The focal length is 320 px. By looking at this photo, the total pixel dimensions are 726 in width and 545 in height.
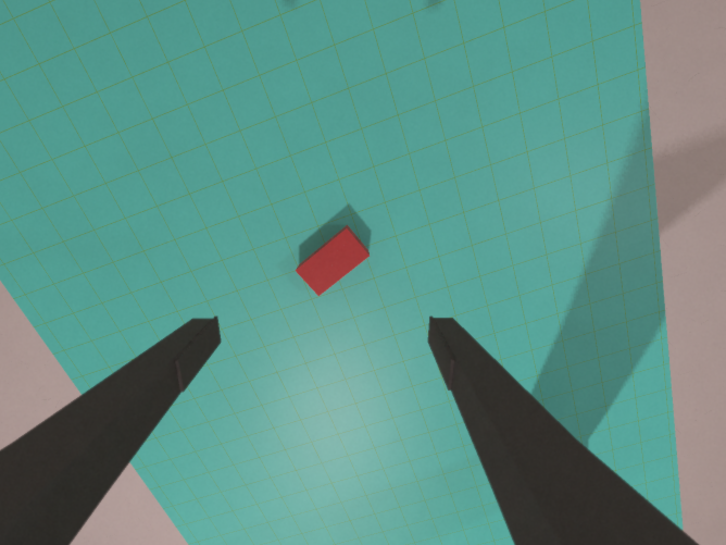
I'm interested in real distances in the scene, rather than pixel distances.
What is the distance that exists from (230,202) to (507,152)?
203mm

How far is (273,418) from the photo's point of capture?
0.968 feet

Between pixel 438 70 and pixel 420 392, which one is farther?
pixel 420 392

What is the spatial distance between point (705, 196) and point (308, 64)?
1.152 metres

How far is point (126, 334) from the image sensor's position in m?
0.267

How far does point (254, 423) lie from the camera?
0.296m

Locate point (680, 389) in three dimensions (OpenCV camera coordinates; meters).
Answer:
(1.014, 0.375, 1.050)

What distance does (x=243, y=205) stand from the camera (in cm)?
23.8

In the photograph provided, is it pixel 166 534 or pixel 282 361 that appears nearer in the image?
pixel 282 361

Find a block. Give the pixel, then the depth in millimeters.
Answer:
(333, 260), 235 millimeters

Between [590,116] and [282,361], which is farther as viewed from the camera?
[282,361]

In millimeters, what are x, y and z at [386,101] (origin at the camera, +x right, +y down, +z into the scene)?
(15, -116, 220)

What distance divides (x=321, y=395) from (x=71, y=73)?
29.7 centimetres

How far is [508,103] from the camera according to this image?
0.729ft

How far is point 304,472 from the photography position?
31.5cm

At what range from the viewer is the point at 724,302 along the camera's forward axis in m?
0.962

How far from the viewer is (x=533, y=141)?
230 mm

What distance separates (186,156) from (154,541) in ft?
5.234
